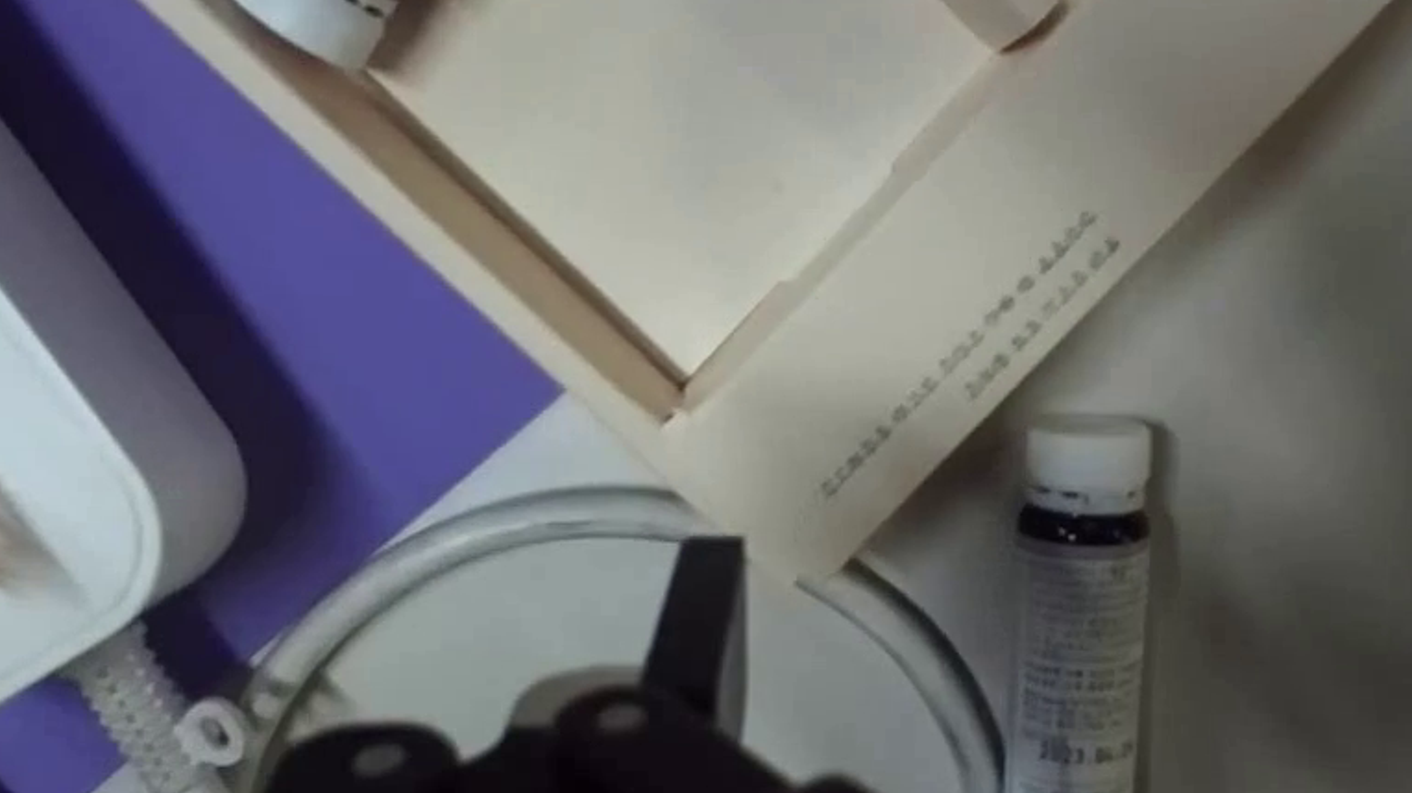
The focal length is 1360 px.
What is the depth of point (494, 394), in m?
0.24
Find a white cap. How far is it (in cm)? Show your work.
Position in the image: (1089, 448)
Endpoints: (1026, 464), (1150, 464)
Span in pixels = 1150 − 1026 = 124 px
True span ≈ 2.2 cm
Distance from the camera = focal length × true span ÷ span in pixels = 1360 × 2.2 ÷ 124 = 24.1 cm
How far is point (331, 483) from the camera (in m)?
0.25
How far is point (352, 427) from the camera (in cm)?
24.4
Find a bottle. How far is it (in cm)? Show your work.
Position in the image: (1065, 762)
Endpoints: (1021, 633), (1144, 639)
Span in pixels = √((1144 − 1021)² + (639 − 633)²) = 123 px
True span ≈ 2.2 cm
Distance from the camera = focal length × true span ÷ span in pixels = 1360 × 2.2 ÷ 123 = 24.3 cm
